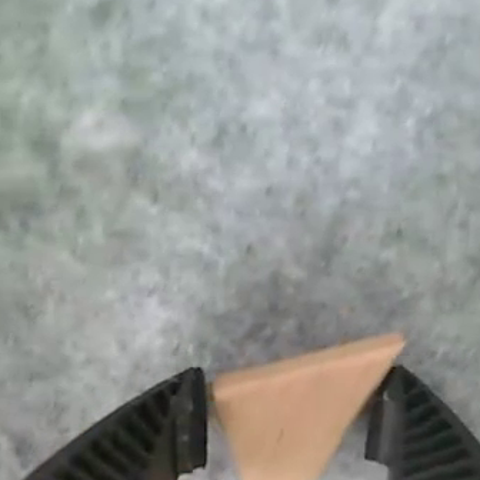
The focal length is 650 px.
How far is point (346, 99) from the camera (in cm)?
11.4
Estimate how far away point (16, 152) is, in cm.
11.8
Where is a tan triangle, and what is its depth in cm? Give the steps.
Location: (289, 423)
Edge pixels: (224, 373), (336, 446)
Apparent span = √((336 - 224)² + (446 - 373)²) = 134 px
Real span ≈ 2.4 cm
Depth = focal length × real span / apparent span = 650 × 2.4 / 134 = 11.6 cm
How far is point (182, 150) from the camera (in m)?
0.12
